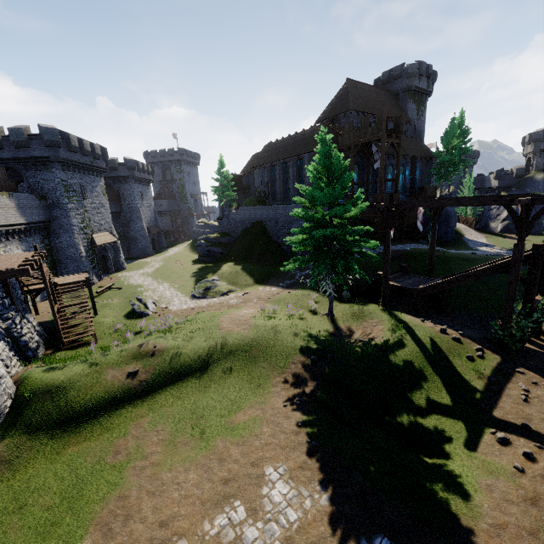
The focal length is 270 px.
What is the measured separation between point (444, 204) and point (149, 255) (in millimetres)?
49165

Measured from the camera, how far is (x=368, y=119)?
28328mm

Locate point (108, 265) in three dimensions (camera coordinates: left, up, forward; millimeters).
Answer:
(22859, 891, 38000)

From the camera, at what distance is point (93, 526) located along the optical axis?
7.30m

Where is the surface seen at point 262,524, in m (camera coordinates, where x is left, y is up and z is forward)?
(0.25, -6.43, 6.94)

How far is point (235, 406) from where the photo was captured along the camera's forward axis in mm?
11461

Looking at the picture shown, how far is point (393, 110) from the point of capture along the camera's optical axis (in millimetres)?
44062

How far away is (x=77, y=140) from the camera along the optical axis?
3216 centimetres

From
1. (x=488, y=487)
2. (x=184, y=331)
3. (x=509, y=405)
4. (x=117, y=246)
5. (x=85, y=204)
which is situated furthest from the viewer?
(x=117, y=246)

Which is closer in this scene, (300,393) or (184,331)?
(300,393)

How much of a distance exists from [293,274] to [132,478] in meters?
20.1

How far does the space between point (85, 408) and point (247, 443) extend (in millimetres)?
6959

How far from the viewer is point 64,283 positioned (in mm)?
20453

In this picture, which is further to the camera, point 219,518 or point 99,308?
point 99,308

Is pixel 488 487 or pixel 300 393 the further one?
pixel 300 393

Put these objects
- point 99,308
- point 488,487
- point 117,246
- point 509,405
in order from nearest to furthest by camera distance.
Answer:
point 488,487
point 509,405
point 99,308
point 117,246

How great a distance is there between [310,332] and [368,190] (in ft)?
80.6

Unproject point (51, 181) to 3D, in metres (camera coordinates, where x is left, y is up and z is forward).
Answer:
(23.61, 9.69, 29.11)

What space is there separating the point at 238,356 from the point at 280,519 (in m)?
7.88

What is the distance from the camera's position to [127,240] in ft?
165

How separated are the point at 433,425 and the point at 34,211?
35.2 meters

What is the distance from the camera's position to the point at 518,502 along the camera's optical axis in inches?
261

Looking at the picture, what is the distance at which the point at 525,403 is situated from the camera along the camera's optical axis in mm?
9461
